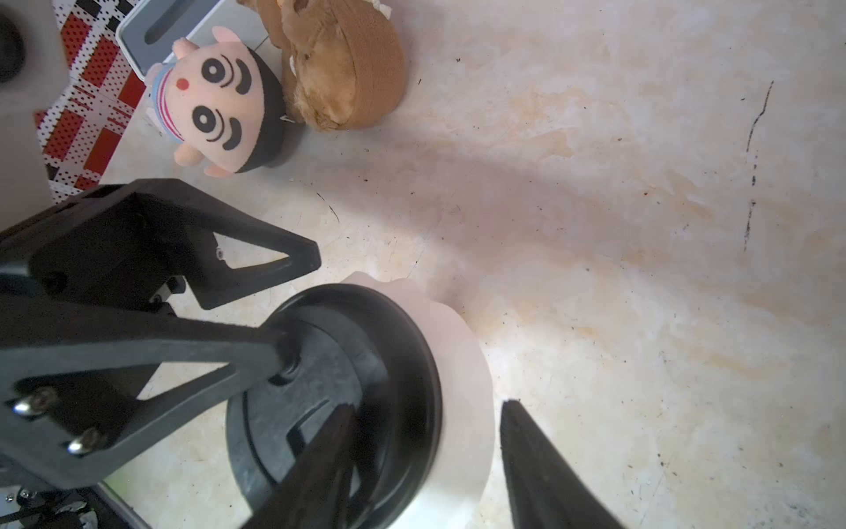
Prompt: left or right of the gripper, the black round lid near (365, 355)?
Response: left

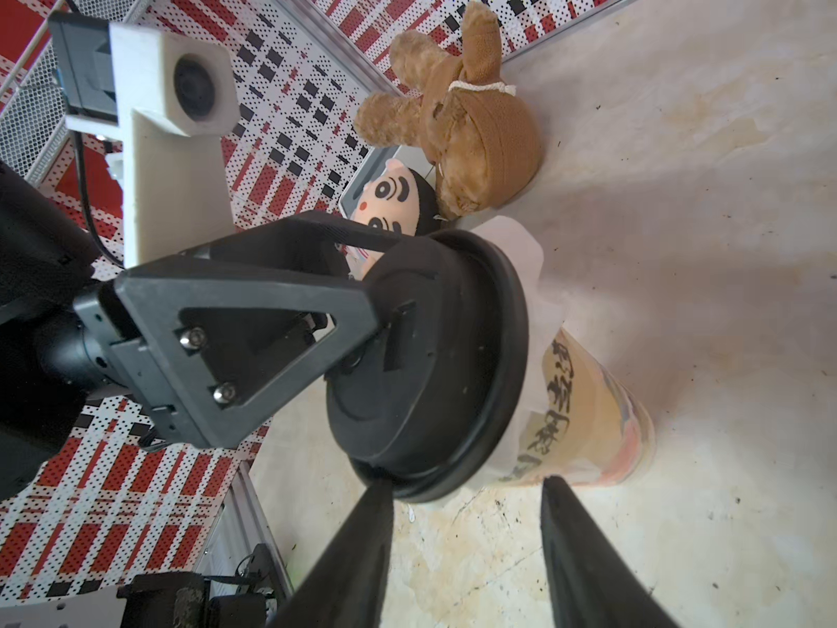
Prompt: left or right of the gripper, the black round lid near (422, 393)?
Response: left

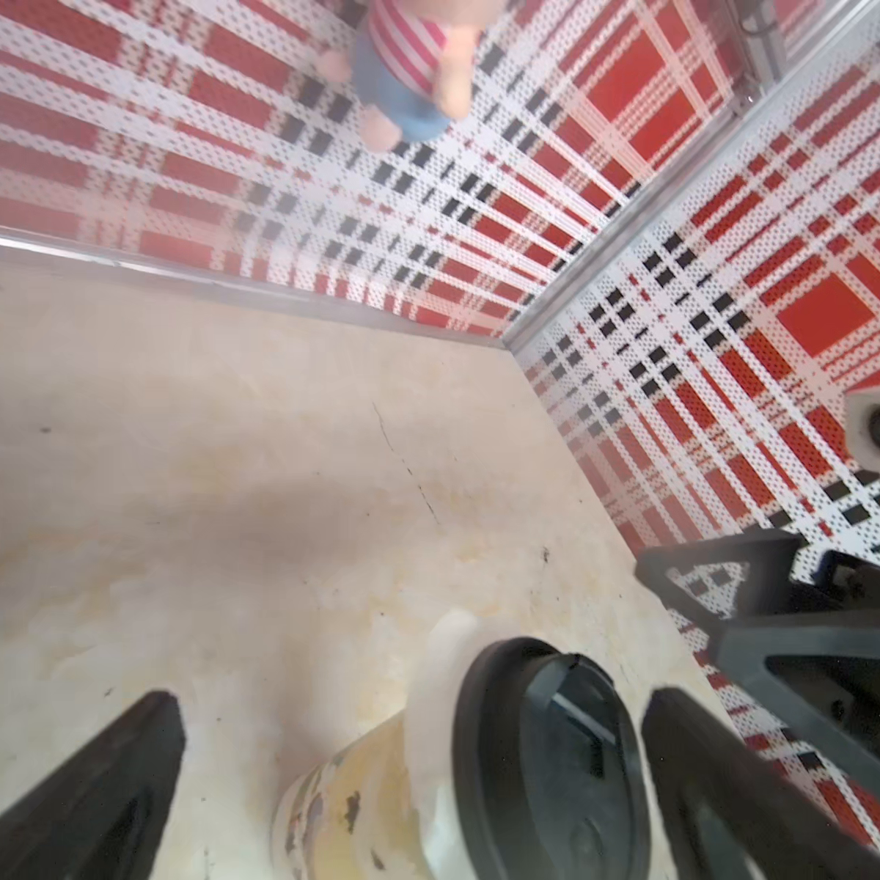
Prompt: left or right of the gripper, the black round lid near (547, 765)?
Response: right

